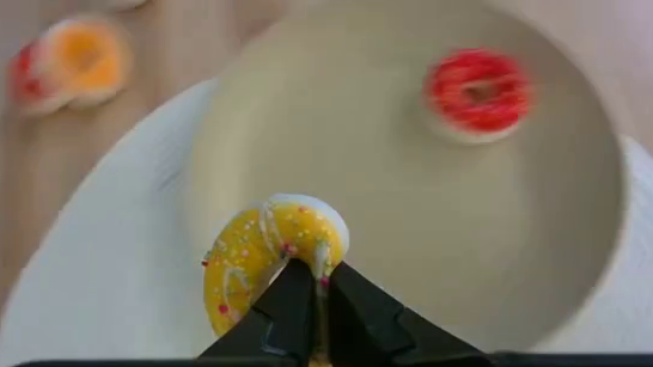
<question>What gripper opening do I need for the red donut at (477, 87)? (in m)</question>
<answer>The red donut at (477, 87): about 0.046 m.</answer>
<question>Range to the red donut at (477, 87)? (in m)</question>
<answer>Maybe 0.185 m.</answer>
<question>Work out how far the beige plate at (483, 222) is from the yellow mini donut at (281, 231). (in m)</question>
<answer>About 0.125 m apart.</answer>
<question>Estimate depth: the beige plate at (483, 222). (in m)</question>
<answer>The camera is 0.184 m from the beige plate at (483, 222).</answer>
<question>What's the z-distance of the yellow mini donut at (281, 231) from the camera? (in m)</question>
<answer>It's roughly 0.102 m from the lens.</answer>
